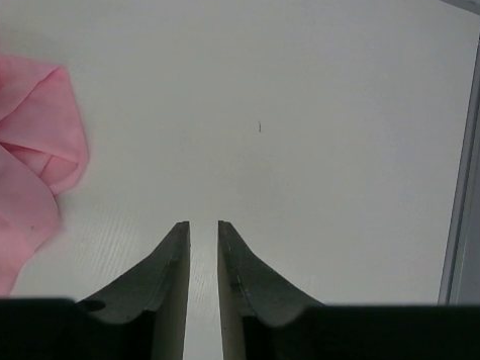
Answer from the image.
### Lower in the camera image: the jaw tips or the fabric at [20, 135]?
the jaw tips

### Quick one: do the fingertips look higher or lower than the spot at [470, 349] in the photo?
higher

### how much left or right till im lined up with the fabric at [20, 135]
8.6 inches left

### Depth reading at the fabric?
~18.3 inches

